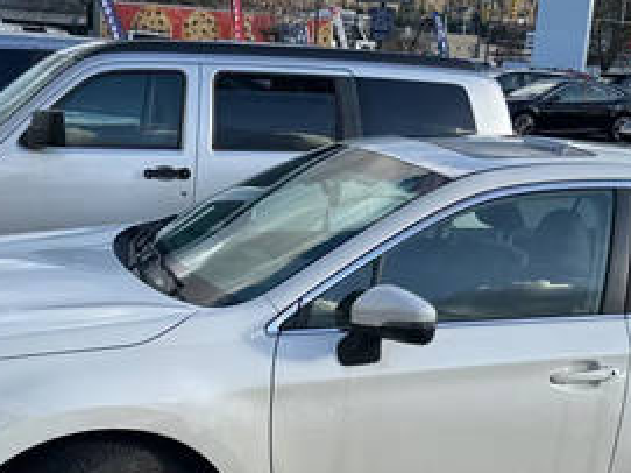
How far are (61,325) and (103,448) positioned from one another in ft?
1.26

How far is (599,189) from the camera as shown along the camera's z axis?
3.72 meters

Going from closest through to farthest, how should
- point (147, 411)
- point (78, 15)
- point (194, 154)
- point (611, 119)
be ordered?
point (147, 411) < point (194, 154) < point (611, 119) < point (78, 15)

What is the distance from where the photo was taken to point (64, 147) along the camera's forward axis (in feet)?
20.0

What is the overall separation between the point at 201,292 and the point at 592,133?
23.3 meters

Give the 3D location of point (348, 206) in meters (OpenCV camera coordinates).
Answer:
(0.11, -0.10, 3.79)

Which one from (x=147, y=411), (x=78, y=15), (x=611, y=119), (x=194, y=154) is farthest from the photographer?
(x=78, y=15)

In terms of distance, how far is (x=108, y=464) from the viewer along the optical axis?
305 centimetres

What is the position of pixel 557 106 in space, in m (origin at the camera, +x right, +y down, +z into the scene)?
(5.45, -2.91, 24.72)

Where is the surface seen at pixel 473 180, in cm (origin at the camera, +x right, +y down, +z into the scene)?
(52, -18, 361)

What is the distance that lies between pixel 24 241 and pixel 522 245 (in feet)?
6.27

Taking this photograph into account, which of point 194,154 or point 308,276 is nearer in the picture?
point 308,276

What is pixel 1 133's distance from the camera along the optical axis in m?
6.06

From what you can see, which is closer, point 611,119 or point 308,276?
point 308,276

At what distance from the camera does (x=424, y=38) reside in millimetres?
81322

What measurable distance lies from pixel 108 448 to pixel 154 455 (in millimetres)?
140

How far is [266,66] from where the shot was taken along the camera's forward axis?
6.37 m

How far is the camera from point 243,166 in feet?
20.6

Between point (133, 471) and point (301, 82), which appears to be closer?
point (133, 471)

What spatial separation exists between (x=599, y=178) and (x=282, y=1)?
73807 millimetres

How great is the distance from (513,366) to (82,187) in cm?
341

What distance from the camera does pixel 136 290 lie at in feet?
11.5

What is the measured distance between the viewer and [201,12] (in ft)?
101
